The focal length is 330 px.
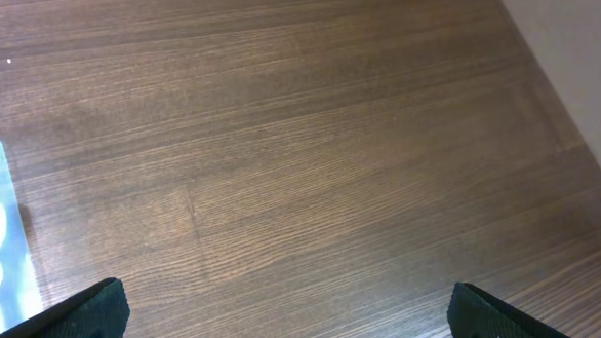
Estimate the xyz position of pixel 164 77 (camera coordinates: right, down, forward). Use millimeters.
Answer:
(-146, -98, 353)

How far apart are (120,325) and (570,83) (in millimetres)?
561

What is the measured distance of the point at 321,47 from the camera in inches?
15.94

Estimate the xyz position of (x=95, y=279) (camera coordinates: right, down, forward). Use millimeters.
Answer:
(-182, 98, 284)

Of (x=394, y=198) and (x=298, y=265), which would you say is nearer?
(x=298, y=265)

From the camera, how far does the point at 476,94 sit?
1.416 feet

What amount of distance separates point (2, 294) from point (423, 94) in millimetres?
470

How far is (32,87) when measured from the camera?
321 mm

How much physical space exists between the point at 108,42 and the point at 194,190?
0.625ft

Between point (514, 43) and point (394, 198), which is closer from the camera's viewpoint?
point (394, 198)

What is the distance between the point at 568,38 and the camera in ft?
1.436

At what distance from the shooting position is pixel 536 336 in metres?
0.065

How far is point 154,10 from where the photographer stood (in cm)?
37.4

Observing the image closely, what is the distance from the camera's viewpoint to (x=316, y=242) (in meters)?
0.334

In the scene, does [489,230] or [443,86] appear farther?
[443,86]

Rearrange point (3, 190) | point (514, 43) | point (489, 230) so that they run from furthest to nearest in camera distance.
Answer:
point (514, 43), point (489, 230), point (3, 190)

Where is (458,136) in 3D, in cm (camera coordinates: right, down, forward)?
(19.0, -3.9, 40.7)

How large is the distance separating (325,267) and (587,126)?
0.395 meters

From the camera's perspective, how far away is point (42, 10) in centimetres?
34.7

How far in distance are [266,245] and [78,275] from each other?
0.554 ft

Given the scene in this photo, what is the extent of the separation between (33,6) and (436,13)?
48.6cm

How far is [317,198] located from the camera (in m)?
0.348

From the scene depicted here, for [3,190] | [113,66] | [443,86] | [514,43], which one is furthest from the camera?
[514,43]
